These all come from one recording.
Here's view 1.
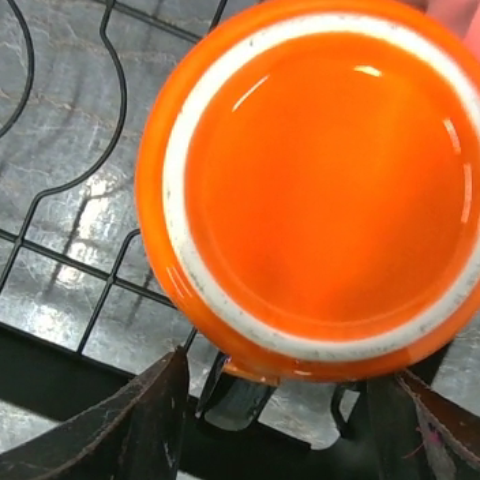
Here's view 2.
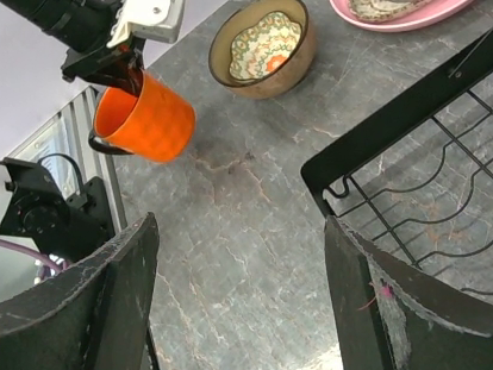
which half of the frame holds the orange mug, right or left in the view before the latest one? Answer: right
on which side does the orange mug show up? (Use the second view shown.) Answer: left
